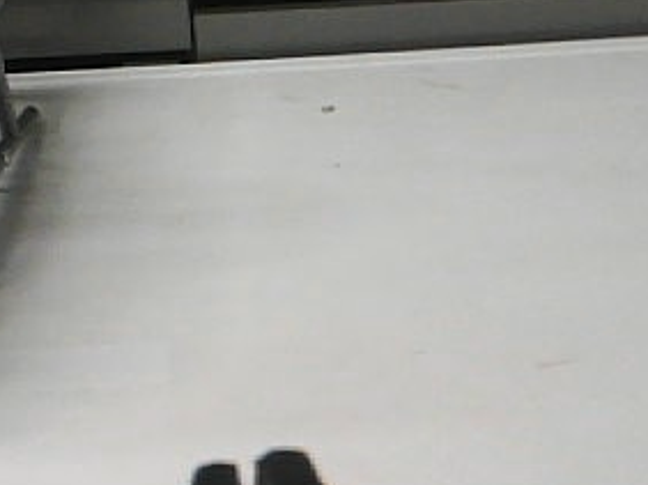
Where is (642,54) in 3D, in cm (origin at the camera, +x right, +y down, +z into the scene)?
(20.0, -11.9, 73.4)

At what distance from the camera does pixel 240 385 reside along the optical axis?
44.1 cm

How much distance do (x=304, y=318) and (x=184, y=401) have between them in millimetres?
73

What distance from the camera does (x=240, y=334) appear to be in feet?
1.546

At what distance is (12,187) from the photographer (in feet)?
1.951

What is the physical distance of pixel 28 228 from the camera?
55.4 centimetres

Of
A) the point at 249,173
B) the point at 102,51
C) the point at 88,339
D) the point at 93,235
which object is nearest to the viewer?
the point at 88,339

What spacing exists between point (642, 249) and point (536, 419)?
0.138 metres

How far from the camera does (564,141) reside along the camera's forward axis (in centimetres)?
62.6

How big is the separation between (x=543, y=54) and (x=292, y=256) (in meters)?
0.291

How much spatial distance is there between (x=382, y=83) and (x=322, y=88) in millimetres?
37

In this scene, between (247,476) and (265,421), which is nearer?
(247,476)

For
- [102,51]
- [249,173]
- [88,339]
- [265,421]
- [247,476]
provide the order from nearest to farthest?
[247,476]
[265,421]
[88,339]
[249,173]
[102,51]

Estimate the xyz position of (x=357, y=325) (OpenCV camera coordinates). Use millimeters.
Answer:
(14, 35, 475)

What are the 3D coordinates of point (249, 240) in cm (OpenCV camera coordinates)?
(-3.6, -0.1, 54.1)

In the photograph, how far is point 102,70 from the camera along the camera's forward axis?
74.2cm

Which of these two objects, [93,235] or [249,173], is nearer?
[93,235]

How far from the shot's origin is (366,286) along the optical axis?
502 mm

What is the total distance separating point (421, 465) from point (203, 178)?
0.249 m

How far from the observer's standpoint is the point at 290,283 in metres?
0.505

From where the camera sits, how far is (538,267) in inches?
20.17

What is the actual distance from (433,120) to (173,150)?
15.0 centimetres

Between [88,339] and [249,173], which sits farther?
[249,173]
